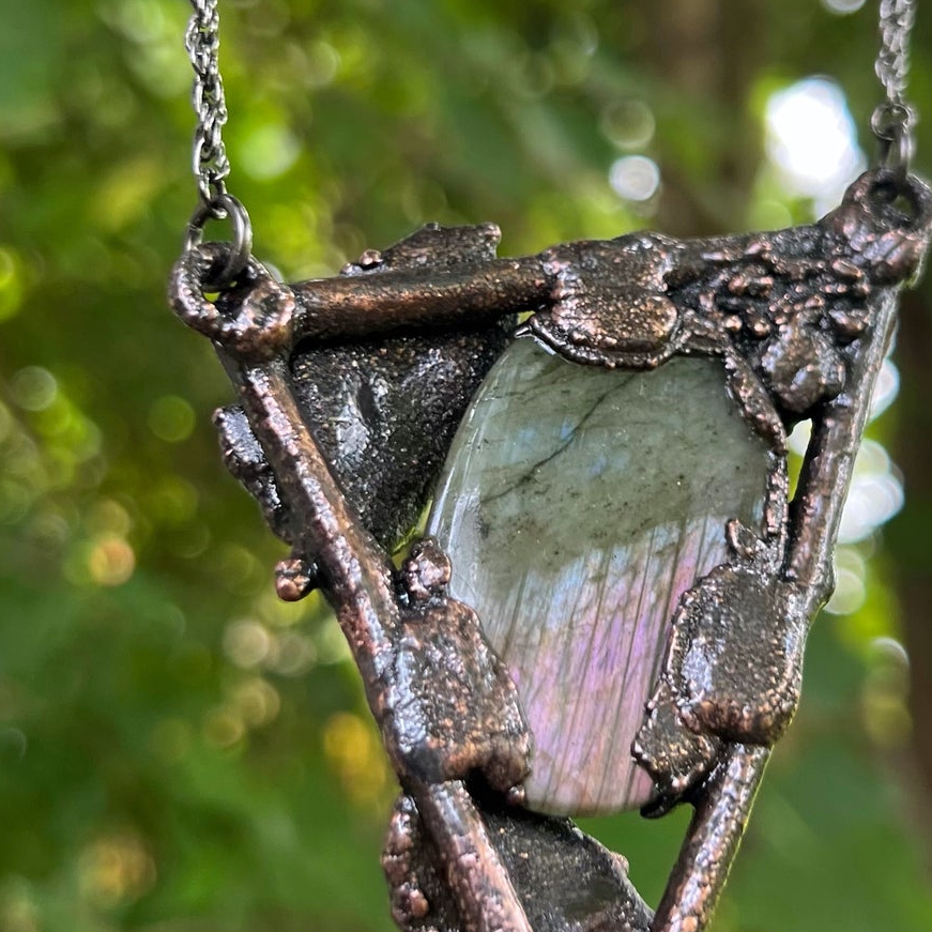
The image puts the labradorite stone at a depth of 19.3 cm.
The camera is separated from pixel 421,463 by 19.5 cm.
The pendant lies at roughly 19.2 cm from the camera.
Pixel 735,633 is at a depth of 19.1 cm.
